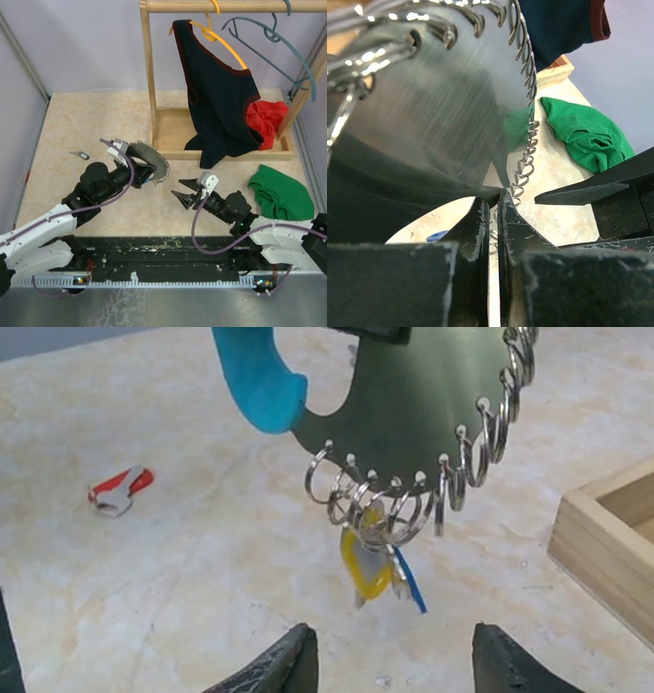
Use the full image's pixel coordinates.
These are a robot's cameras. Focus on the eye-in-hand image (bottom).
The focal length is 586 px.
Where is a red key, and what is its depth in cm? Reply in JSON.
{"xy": [118, 488], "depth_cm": 42.5}
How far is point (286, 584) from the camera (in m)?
0.369
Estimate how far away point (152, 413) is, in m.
0.505
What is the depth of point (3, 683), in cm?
32.8
